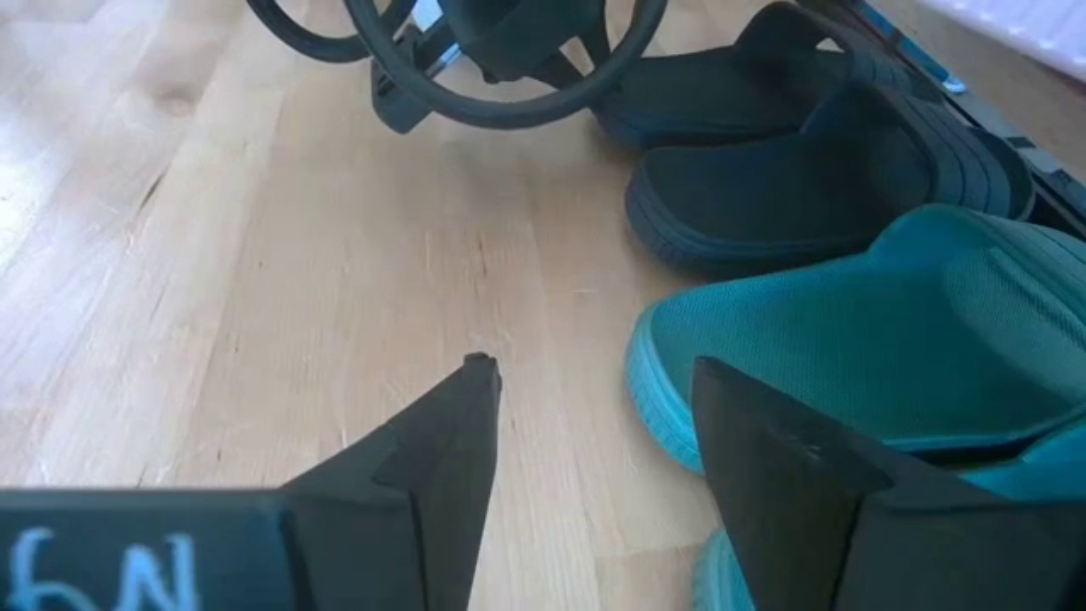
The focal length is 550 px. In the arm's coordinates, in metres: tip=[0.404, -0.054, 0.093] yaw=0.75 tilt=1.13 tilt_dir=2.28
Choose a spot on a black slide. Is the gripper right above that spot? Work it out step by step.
Black slide: at (783, 202)
Going straight down, the gripper lands at: (548, 563)
Error right in the image ≈ 0.110 m
Error up in the image ≈ 0.157 m
Image right, in the arm's axes = (cos(yaw), sin(yaw)) = (cos(0.75), sin(0.75)) = (0.732, 0.682)
Image up, in the arm's axes = (-sin(yaw), cos(yaw)) = (-0.682, 0.732)
Move = error right · image right + error up · image up = 0.110 · (0.732, 0.682) + 0.157 · (-0.682, 0.732) = (-0.027, 0.190) m
Target = tip + move = (0.404, -0.054) + (-0.027, 0.190) = (0.377, 0.136) m
Distance to move = √((-0.027)² + 0.190²) = 0.192 m
Lined up (within 0.02 m)? 0.192 ≥ 0.02, so no
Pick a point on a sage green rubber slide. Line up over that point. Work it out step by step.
Sage green rubber slide: at (918, 336)
Going straight down, the gripper lands at: (548, 563)
Error right in the image ≈ 0.154 m
Error up in the image ≈ 0.086 m
Image right, in the arm's axes = (cos(yaw), sin(yaw)) = (cos(0.75), sin(0.75)) = (0.732, 0.682)
Image up, in the arm's axes = (-sin(yaw), cos(yaw)) = (-0.682, 0.732)
Move = error right · image right + error up · image up = 0.154 · (0.732, 0.682) + 0.086 · (-0.682, 0.732) = (0.054, 0.168) m
Target = tip + move = (0.404, -0.054) + (0.054, 0.168) = (0.458, 0.114) m
Distance to move = √(0.054² + 0.168²) = 0.176 m
Lined up already (within 0.02 m)? 0.176 ≥ 0.02, so no
